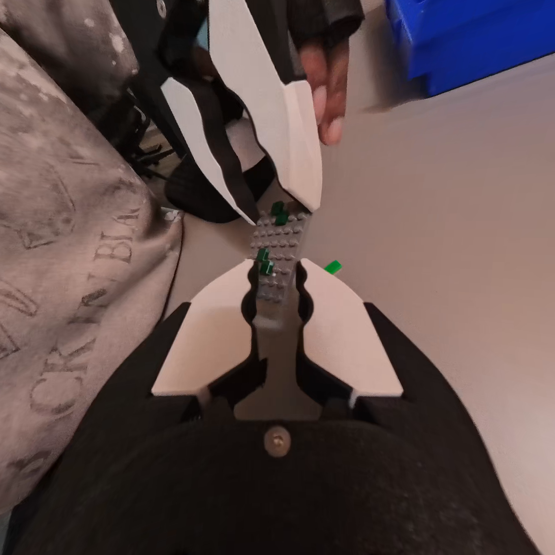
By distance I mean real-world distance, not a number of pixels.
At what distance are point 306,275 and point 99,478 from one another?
9.2 cm

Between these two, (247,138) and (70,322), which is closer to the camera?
(247,138)

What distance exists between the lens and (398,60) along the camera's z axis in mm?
268

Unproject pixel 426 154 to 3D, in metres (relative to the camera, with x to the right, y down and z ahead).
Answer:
(0.128, -0.106, 0.200)

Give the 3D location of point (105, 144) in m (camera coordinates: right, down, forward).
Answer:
(-0.175, -0.136, 0.238)

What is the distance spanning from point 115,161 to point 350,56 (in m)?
0.323

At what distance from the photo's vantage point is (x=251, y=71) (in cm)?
9.3

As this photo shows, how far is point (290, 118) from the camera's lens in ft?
0.314

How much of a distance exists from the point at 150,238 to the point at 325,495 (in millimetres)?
258

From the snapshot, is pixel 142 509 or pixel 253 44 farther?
pixel 253 44

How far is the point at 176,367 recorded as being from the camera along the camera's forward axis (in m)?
0.069

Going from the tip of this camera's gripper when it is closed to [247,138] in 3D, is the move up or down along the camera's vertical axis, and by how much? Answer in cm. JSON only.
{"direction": "up", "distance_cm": 8.7}

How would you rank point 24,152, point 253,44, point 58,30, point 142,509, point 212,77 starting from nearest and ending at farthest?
1. point 142,509
2. point 253,44
3. point 212,77
4. point 24,152
5. point 58,30

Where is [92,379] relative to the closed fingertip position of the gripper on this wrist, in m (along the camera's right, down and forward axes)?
(-0.149, 0.091, 0.043)

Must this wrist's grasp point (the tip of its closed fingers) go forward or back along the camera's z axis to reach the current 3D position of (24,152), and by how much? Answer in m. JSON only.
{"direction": "forward", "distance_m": 0.029}

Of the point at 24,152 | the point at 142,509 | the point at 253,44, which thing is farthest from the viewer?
the point at 24,152

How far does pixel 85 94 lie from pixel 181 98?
0.739 feet

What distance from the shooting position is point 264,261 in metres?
0.137

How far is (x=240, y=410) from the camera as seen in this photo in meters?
0.172

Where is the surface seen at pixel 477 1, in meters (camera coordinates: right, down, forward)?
(0.139, -0.193, 0.162)

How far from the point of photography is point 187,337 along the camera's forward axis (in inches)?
3.09

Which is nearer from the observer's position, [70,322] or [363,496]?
[363,496]

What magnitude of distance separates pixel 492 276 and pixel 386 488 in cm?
15.7

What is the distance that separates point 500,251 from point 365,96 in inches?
8.82

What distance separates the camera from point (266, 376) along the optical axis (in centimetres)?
17.5

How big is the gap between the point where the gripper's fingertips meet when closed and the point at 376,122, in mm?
207

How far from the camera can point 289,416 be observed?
15.7 cm
